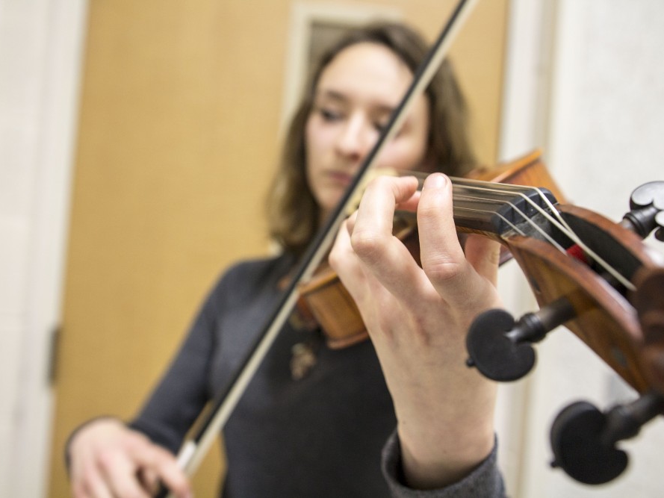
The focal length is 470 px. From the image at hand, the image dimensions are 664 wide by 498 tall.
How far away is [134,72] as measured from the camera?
39.8 inches

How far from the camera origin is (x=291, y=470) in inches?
23.8

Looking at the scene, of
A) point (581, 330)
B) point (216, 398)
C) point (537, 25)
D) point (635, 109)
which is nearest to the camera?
point (581, 330)

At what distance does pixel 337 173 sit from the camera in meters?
0.72

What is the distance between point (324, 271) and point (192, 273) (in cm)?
57

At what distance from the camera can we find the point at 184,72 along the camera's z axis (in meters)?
1.00

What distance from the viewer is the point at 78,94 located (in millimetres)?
1018

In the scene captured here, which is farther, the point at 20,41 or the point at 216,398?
the point at 20,41

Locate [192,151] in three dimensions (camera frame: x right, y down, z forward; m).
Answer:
(-0.30, -0.21, 1.00)

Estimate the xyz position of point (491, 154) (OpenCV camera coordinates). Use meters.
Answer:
(0.32, -0.19, 0.96)

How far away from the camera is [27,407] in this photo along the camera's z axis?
989 millimetres

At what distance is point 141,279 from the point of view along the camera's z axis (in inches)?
39.6

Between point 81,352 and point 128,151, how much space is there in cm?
44

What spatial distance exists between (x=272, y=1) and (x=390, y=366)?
3.03ft

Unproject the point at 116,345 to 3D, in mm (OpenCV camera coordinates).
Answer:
(-460, 206, 1010)

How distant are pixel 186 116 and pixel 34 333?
1.83ft

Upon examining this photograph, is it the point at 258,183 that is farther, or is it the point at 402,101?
the point at 258,183

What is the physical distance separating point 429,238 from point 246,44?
2.97 feet

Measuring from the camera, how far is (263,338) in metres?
0.54

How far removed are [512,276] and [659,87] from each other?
1.38 feet

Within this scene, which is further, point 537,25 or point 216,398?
point 537,25

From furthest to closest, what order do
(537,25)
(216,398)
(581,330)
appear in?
(537,25), (216,398), (581,330)

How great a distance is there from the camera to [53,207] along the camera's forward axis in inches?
39.7
